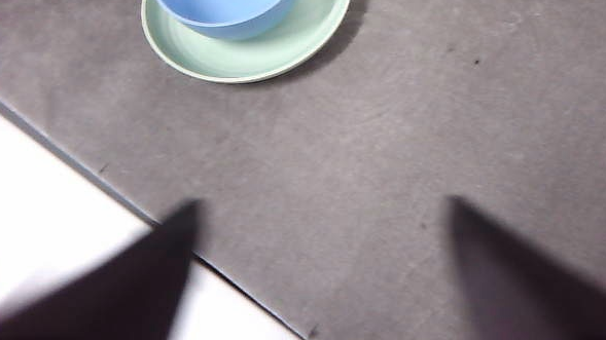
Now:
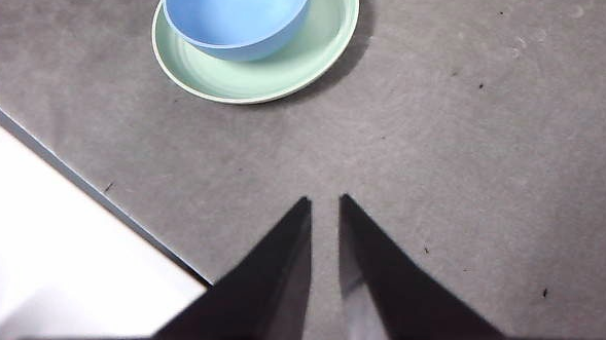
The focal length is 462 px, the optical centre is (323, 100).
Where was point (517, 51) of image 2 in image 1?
[513, 26]
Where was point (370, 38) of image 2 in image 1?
[364, 15]
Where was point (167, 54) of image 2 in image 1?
[157, 34]
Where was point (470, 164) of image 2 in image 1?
[466, 140]
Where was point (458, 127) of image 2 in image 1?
[454, 103]
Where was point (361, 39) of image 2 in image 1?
[355, 16]
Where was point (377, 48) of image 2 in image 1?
[371, 25]
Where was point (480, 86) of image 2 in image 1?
[476, 62]
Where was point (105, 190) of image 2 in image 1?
[99, 171]
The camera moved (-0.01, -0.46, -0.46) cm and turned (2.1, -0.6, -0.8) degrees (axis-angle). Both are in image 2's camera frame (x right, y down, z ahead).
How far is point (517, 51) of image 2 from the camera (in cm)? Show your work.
Match in image 1: (513, 26)
Lens distortion: small
Corrected for the turn = (513, 26) rotated by (-2.1, 0.6, 0.8) degrees = (519, 46)
Shift in y = 46 - 51 = -5 px, too small to triangulate
Depth: about 41.2 cm
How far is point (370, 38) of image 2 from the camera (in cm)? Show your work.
Match in image 1: (364, 15)
Lens distortion: small
Corrected for the turn = (364, 15) rotated by (-2.1, 0.6, 0.8) degrees = (370, 33)
Shift in y = 33 - 38 = -5 px, too small to triangulate
Depth: about 43.8 cm
